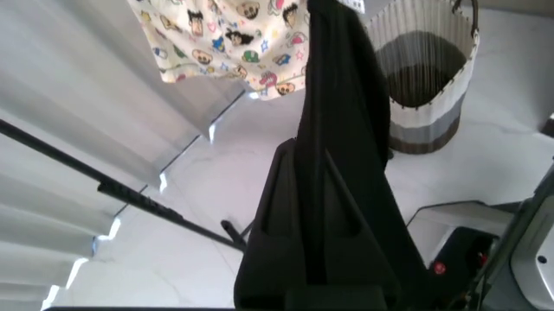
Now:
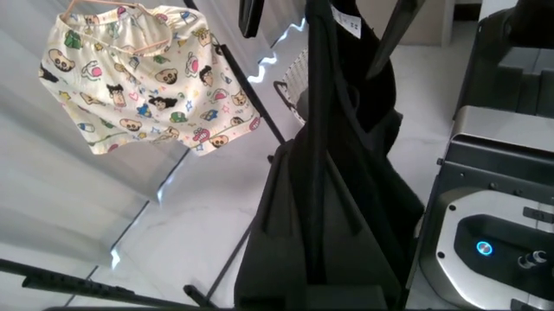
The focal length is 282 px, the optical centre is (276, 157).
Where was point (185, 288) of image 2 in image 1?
[222, 222]
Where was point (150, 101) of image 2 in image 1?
[226, 35]
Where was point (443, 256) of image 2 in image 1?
[545, 261]
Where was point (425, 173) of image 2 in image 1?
[494, 163]
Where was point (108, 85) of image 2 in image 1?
[189, 11]
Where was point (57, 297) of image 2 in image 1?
[114, 203]
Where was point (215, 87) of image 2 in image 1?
[295, 30]
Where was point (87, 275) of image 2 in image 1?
[139, 190]
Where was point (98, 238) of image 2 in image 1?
[150, 161]
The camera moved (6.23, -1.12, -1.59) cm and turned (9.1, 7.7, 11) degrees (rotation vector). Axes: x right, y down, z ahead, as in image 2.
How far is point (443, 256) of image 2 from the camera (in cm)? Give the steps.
In image 1: (545, 261)
Lens distortion: small
Corrected for the turn = (545, 261) rotated by (-9.1, -7.7, -11) degrees = (510, 251)
Shift in x = 510 - 443 = 67 px
Pixels from centre = 510 - 276 = 234 px
Depth = (focal length · move right - pixels from centre · move ahead) / shift = (282 · 6.23 - 234 · (-1.59)) / 67 = (1756.86 - (-372.06)) / 67 = 2128.92 / 67 = 31.8 cm
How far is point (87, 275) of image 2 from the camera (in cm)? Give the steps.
In image 1: (139, 190)
Lens distortion: small
Corrected for the turn = (139, 190) rotated by (-9.1, -7.7, -11) degrees = (96, 274)
Shift in x = 96 - 87 = 9 px, too small to triangulate
Depth by eye ≈ 148.2 cm
